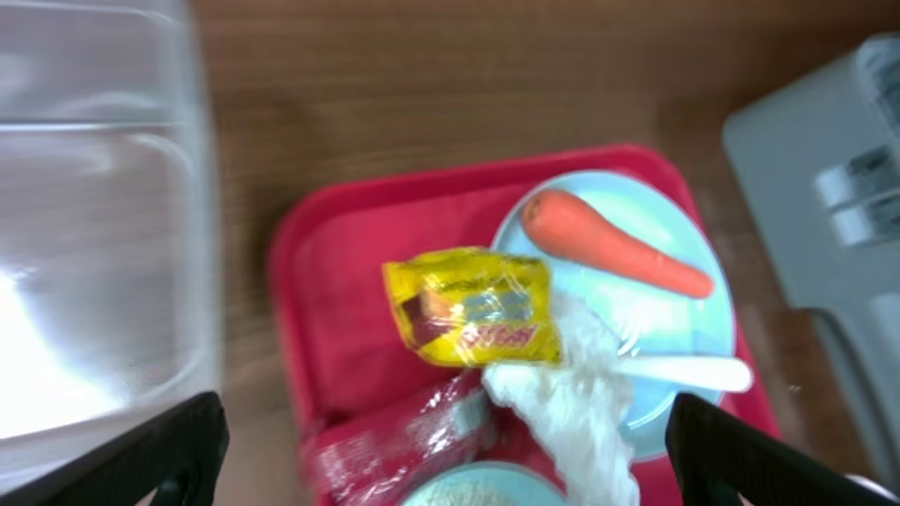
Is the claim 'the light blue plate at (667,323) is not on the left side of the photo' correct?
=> yes
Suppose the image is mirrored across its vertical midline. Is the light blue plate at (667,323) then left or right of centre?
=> left
